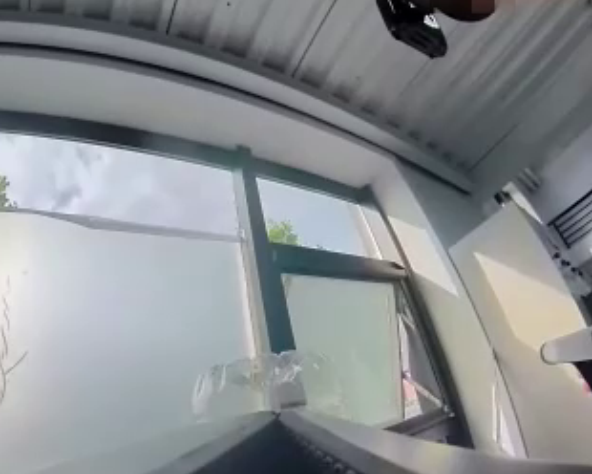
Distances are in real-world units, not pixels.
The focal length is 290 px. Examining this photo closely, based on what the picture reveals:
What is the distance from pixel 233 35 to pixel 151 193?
913mm

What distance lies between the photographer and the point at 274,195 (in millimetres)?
1551

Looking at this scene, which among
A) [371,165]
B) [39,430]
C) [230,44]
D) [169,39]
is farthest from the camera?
[371,165]

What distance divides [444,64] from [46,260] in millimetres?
2285

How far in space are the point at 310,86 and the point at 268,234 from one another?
0.92 m

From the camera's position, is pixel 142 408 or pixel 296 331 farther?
pixel 296 331

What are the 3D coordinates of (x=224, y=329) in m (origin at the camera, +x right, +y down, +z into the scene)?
(-0.242, 0.312, 0.922)

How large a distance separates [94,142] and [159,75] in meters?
0.42

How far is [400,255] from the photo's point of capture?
160.7 cm

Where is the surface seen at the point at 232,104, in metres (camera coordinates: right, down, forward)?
(-0.294, -0.635, 1.306)

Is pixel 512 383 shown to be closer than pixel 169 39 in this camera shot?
Yes

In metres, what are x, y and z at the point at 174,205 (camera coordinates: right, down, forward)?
(-0.504, -0.140, 1.150)

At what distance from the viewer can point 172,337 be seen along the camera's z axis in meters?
0.82

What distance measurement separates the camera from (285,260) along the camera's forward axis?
117.9cm

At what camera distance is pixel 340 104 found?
5.385 feet

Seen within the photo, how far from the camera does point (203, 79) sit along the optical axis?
126.5 centimetres

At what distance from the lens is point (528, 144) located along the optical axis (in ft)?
6.67

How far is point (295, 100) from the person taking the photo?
1.47 meters

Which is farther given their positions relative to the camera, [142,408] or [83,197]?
[83,197]

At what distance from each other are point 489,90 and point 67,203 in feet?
8.56

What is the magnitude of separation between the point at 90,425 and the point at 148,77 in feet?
4.28

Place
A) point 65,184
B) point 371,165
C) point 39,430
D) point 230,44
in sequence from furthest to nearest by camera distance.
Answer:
point 371,165
point 230,44
point 65,184
point 39,430

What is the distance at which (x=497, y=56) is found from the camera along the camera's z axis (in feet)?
5.26
